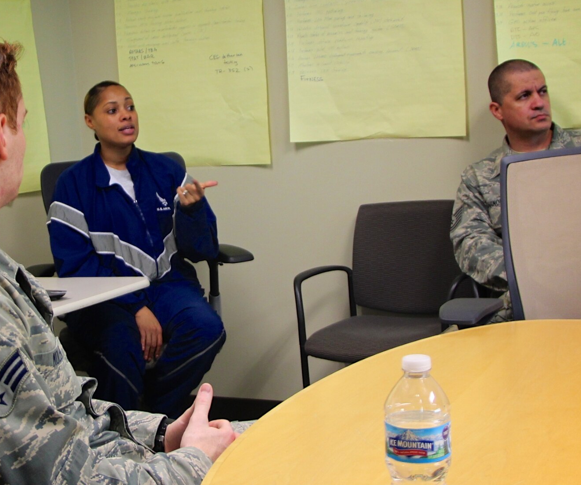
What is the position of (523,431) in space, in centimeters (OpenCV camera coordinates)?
(33, 26, 105)

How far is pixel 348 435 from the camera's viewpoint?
42.8 inches

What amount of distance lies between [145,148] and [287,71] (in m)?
0.80

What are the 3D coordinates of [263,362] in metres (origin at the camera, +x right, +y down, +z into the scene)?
(-0.13, 0.56, 3.52)

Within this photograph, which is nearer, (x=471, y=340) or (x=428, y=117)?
(x=471, y=340)

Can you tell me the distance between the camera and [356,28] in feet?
10.4

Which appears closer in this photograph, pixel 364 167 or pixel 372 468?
pixel 372 468

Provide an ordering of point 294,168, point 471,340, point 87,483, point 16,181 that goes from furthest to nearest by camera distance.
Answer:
point 294,168
point 471,340
point 16,181
point 87,483

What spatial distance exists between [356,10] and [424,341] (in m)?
1.96

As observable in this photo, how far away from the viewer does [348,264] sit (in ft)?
11.0

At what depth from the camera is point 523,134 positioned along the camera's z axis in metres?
2.81

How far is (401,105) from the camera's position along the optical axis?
3.16 metres

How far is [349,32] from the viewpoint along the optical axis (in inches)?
126

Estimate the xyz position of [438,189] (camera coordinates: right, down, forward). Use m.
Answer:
(0.61, -0.22, 3.16)

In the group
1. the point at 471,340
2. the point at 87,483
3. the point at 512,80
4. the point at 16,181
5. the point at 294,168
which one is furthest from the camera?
the point at 294,168

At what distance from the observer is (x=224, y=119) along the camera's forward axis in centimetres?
346

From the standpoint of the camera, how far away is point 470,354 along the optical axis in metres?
1.46

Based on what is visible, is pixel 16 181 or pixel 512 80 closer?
pixel 16 181

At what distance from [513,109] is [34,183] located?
2.14 metres

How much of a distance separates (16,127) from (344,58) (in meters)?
2.20

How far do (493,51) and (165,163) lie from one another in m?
1.37

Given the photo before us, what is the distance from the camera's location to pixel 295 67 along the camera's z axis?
329 cm

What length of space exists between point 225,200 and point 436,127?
102cm
